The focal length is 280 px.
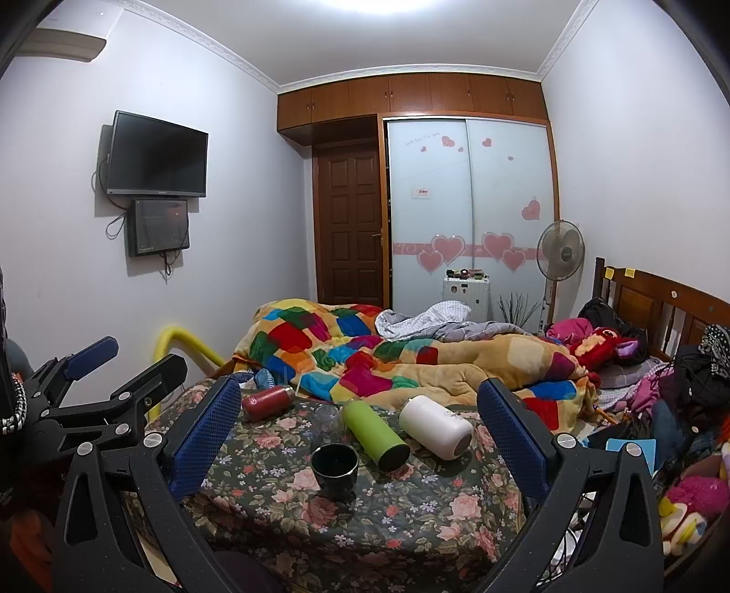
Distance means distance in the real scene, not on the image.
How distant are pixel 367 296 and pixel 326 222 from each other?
3.059ft

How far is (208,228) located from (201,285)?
373mm

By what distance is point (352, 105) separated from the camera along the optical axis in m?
2.054

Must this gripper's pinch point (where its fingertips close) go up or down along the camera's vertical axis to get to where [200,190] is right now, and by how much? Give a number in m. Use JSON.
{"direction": "up", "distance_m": 0.699}

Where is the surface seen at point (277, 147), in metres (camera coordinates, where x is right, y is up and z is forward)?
(-0.754, 1.478, 2.338)

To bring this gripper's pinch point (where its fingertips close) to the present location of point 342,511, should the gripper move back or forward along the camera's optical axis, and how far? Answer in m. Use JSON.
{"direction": "forward", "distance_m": 0.219}

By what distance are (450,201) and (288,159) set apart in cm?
165.3

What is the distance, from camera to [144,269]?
1149 millimetres

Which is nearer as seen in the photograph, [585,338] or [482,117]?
[585,338]

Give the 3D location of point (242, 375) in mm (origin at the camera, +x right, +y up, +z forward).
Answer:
(-433, -281, 987)

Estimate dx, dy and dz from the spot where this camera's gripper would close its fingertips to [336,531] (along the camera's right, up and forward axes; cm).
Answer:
(-2.9, -29.9, 18.2)

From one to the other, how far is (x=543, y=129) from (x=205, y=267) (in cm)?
286.7

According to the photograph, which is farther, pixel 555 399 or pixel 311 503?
pixel 555 399

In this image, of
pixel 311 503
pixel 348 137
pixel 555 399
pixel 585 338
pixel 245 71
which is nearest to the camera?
pixel 311 503

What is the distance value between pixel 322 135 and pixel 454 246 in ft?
5.701

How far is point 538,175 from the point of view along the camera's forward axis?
1817 mm

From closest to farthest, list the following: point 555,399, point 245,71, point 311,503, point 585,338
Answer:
point 311,503 → point 555,399 → point 585,338 → point 245,71

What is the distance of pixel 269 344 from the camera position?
1.013 m

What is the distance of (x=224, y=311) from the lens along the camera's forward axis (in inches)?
71.80

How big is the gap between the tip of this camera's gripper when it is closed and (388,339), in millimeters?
1070

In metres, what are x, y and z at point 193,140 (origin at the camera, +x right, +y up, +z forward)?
(-0.962, 0.957, 1.267)

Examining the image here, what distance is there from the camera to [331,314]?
131.9 cm

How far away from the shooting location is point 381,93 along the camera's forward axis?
1.964m

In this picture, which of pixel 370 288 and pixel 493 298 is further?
pixel 370 288

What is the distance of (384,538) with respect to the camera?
293 millimetres

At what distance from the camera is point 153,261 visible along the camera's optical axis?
3.948 ft

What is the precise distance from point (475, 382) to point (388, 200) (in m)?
1.820
